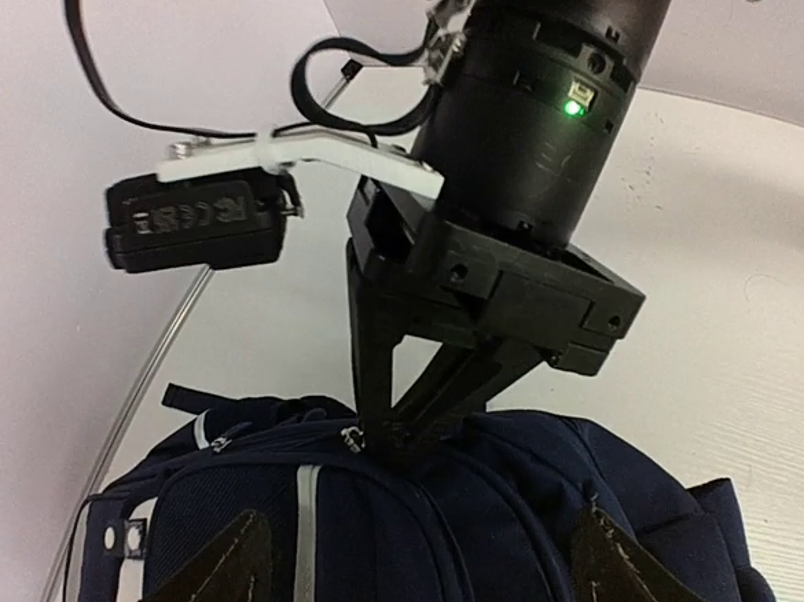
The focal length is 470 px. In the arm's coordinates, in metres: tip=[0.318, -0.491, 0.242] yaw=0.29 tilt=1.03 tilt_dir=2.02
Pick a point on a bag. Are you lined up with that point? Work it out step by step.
Bag: pixel (454, 546)
Where the gripper would land if lowered vertically: (479, 543)
Gap right in the picture ≈ -0.009 m
Gap up in the picture ≈ -0.001 m
Picture right, in the arm's axes = (cos(yaw), sin(yaw)) = (cos(0.29), sin(0.29)) = (0.958, 0.286)
Picture up, in the arm's axes = (-sin(yaw), cos(yaw)) = (-0.286, 0.958)
Move = gap right × picture right + gap up × picture up = -0.009 × (0.958, 0.286) + (-0.001) × (-0.286, 0.958) = (-0.008, -0.004) m
Goal = tip + move = (0.318, -0.491) + (-0.008, -0.004) = (0.310, -0.495) m
Length of the move = √((-0.008)² + (-0.004)²) = 0.009 m
Lined up (within 0.02 m)? 0.009 < 0.02, so yes
